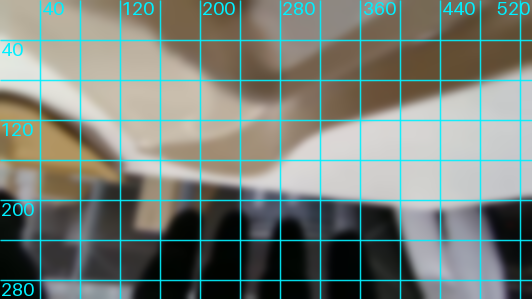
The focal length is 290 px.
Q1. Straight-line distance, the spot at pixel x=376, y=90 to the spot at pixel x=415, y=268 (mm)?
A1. The distance is about 565 mm.

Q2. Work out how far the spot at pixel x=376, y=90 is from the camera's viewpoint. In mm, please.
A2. It's roughly 201 mm from the lens.

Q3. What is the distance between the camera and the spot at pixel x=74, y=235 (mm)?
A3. Around 645 mm.

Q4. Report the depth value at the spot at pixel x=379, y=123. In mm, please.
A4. Estimated at 246 mm.

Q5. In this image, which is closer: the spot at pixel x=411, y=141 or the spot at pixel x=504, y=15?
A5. The spot at pixel x=504, y=15.

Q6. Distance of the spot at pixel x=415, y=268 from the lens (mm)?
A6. Maybe 622 mm.

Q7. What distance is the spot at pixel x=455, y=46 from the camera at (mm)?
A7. Close to 159 mm.

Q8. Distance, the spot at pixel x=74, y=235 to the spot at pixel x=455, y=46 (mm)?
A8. Around 789 mm.

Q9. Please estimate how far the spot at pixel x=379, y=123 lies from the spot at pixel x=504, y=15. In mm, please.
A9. Estimated: 114 mm.

